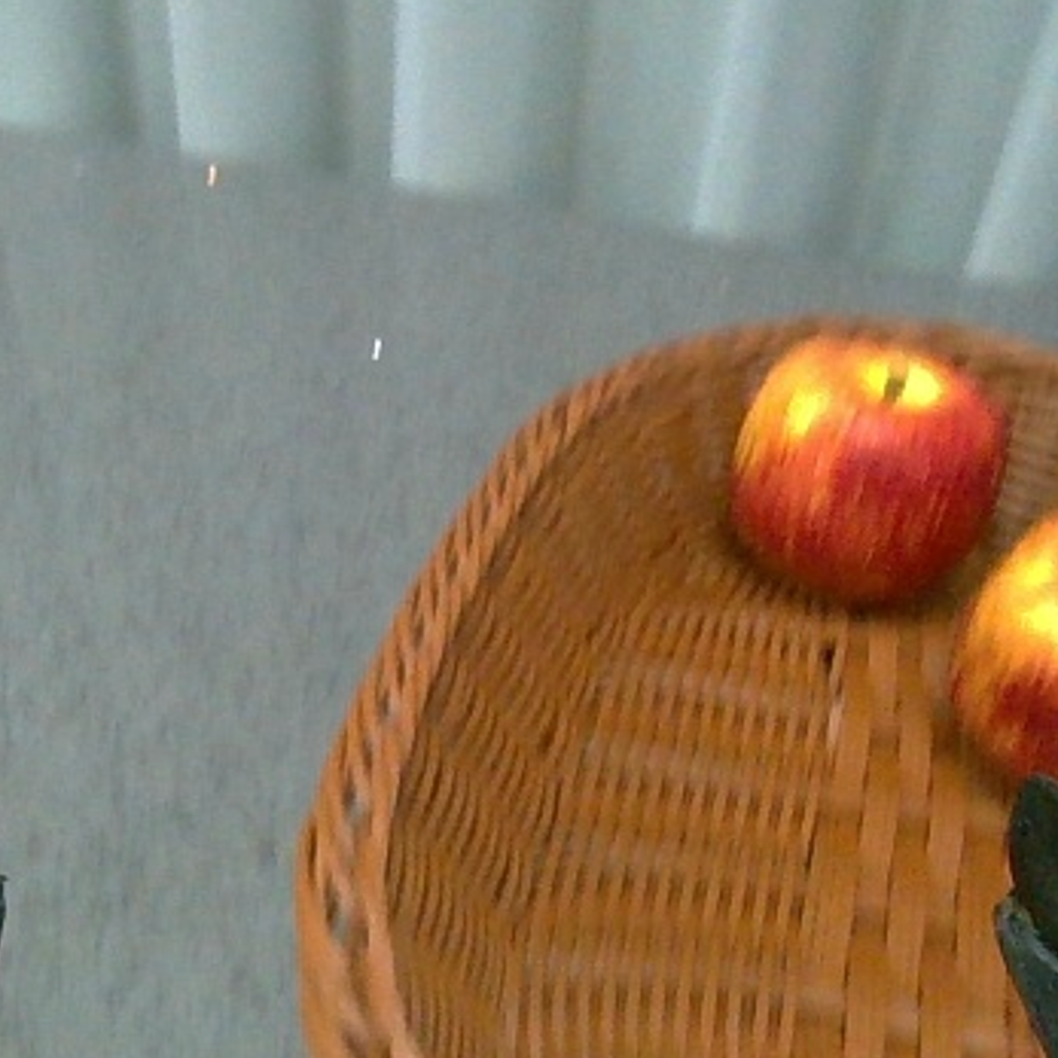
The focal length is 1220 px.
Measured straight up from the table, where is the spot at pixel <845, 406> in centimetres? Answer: 8.1
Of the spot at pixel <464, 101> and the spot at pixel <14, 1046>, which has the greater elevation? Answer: spot at pixel <464, 101>
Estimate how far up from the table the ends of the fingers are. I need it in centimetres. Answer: 17.1
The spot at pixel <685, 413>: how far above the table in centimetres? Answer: 5.2
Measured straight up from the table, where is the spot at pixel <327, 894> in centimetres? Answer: 6.5
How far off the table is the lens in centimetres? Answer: 24.9
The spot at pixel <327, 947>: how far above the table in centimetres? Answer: 6.6
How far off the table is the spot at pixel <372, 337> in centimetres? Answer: 0.0
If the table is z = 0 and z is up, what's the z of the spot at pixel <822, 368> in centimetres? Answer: 8.3
